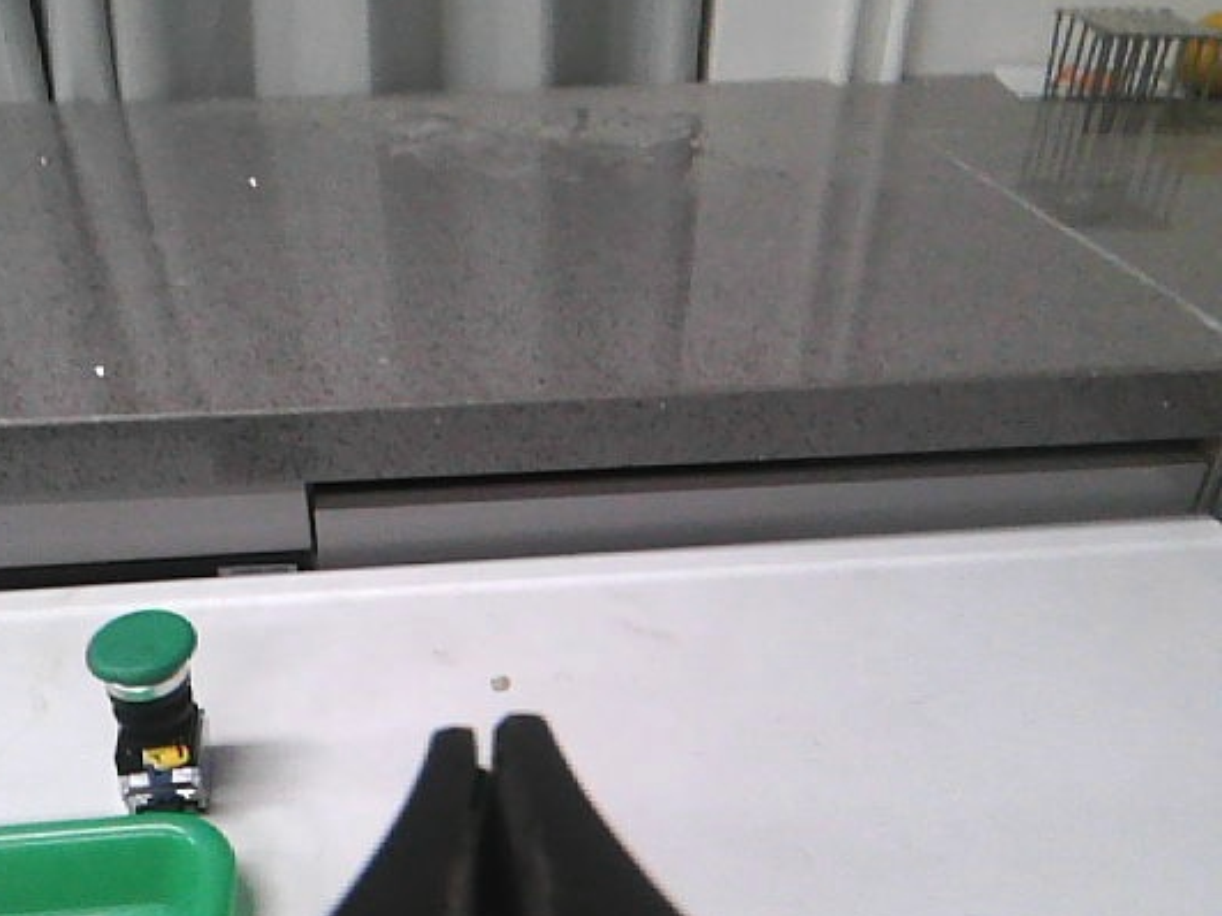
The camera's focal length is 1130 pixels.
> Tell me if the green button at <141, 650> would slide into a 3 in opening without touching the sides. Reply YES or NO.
YES
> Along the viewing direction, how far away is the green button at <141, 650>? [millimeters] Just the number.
405
